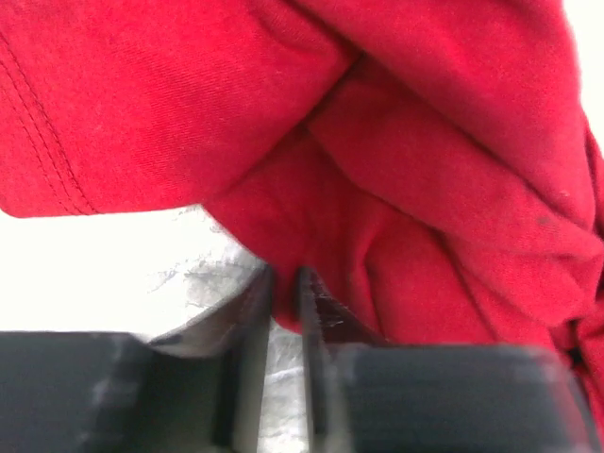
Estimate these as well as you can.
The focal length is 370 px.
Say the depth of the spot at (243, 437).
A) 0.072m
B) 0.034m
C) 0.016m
A)
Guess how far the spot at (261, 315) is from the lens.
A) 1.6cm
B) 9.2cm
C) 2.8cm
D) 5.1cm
B)
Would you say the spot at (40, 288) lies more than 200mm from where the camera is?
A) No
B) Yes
A)
